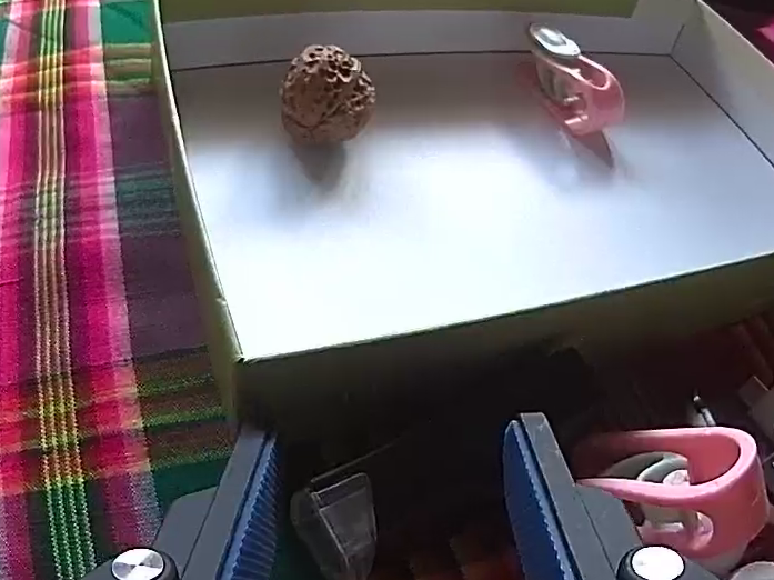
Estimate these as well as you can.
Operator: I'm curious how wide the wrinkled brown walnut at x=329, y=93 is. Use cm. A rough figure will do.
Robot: 3 cm.
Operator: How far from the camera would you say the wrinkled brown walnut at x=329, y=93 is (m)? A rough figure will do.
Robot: 0.20 m.
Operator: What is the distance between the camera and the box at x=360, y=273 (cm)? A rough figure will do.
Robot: 18 cm.
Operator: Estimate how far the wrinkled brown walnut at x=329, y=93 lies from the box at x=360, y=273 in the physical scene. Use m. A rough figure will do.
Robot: 0.06 m.
